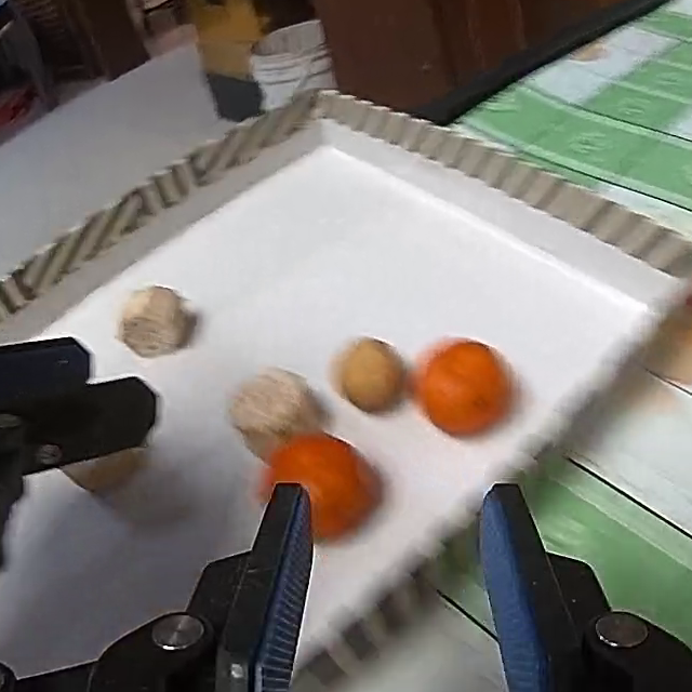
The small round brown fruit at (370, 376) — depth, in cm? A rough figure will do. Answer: roughly 22 centimeters
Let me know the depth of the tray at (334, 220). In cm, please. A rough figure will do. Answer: roughly 31 centimeters
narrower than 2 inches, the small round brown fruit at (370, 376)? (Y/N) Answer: Y
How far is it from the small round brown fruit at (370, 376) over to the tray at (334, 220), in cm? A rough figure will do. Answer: roughly 12 centimeters
